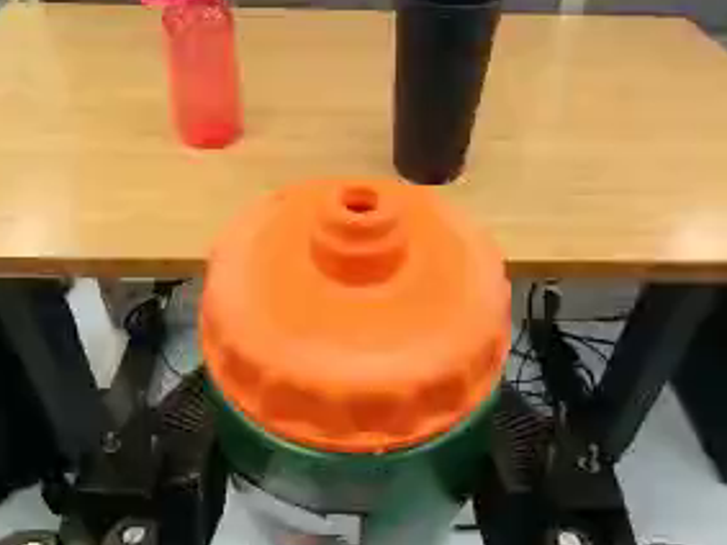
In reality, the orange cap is 0.063 m wide.
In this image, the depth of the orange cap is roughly 0.120 m.
